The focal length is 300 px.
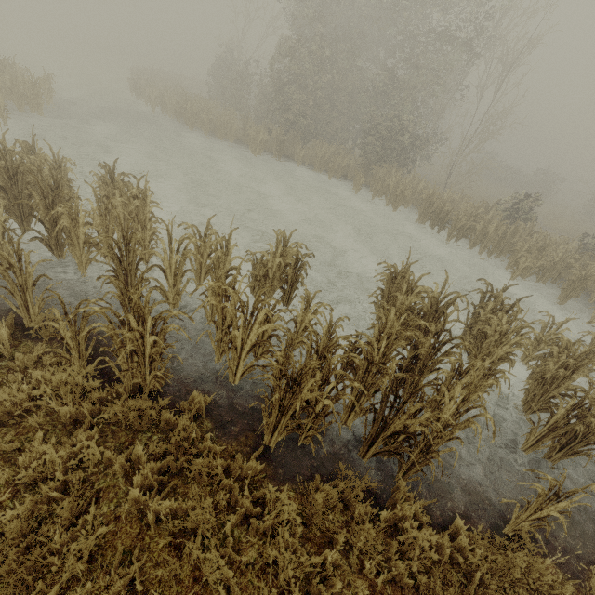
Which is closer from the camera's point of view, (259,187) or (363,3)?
(259,187)

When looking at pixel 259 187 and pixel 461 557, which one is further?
pixel 259 187

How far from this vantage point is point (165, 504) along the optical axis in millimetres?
3301

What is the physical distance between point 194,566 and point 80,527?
1226 mm

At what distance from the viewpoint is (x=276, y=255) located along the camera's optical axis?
650cm

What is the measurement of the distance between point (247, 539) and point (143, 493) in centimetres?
134

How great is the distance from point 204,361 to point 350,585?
368 centimetres

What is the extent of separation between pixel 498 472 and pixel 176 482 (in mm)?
5084

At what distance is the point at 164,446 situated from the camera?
3568mm

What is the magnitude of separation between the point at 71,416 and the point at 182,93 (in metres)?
28.5

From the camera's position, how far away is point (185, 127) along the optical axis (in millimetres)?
21469

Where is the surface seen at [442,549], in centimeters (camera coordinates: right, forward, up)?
(181, 370, -314)

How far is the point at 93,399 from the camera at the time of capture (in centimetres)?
403

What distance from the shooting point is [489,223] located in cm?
1413

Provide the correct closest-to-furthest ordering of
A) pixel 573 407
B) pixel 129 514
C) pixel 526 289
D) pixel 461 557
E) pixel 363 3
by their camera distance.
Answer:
pixel 129 514, pixel 461 557, pixel 573 407, pixel 526 289, pixel 363 3

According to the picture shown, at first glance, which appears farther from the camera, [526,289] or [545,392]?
[526,289]

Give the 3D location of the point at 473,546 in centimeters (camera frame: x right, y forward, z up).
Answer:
(215, 363, -304)

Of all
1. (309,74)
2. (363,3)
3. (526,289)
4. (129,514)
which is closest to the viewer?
(129,514)

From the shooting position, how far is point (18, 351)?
4570mm

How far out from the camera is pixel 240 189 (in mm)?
13906

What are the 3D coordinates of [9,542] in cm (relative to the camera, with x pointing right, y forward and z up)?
(-263, 272, -224)
